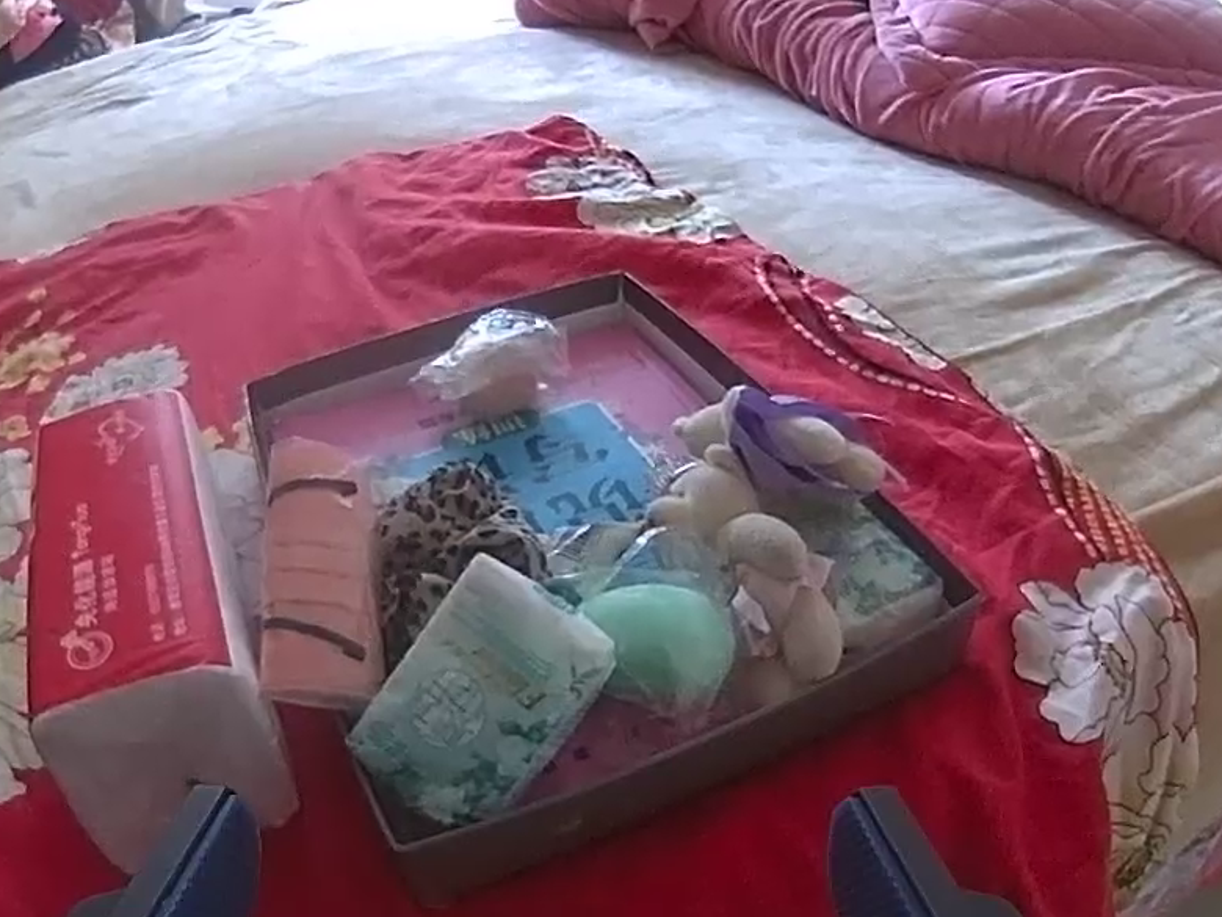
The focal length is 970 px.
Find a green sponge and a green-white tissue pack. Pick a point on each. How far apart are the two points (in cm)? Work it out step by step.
Green sponge: pixel (652, 641), depth: about 31.7 cm
Green-white tissue pack: pixel (488, 696), depth: about 28.9 cm
Gap across the image: about 5.4 cm
Depth gap = 31.7 - 28.9 = 2.8 cm
Distance = sqrt(gap across the image^2 + depth gap^2) = sqrt(5.4^2 + 2.8^2) = 6.1 cm
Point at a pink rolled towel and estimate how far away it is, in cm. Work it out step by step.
Pixel: (310, 579)
Edges: (262, 574), (378, 574)
Span in pixels = 378 - 262 = 116 px
Actual span: about 4.0 cm
Depth = focal length * actual span / span in pixels = 970 * 4.0 / 116 = 33.4 cm
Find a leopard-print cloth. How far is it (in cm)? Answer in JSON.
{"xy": [441, 532], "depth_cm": 35.5}
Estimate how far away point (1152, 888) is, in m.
0.389
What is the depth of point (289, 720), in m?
0.360
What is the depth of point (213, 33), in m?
1.565
